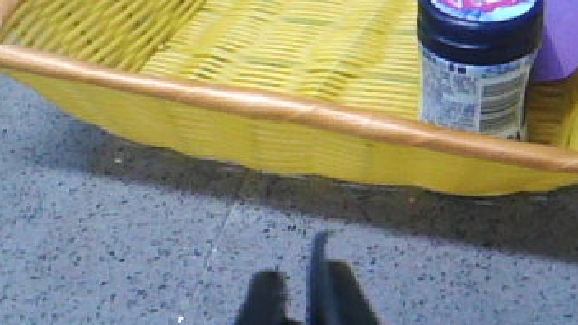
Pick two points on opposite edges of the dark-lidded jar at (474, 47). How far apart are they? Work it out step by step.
Real span: about 4.5 cm
Opposite edges: (418, 38), (535, 57)
Span in pixels = sqrt((535 - 418)^2 + (57 - 38)^2) = 119 px
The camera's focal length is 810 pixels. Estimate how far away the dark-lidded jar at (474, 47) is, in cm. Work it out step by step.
Distance from the camera = focal length * real span / span in pixels = 810 * 4.5 / 119 = 30.6 cm
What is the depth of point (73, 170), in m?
0.38
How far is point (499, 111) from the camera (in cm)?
32.2
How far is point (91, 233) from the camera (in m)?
0.34
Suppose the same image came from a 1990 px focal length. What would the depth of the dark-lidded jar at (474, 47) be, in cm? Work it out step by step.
Distance from the camera = focal length * real span / span in pixels = 1990 * 4.5 / 119 = 75.3 cm
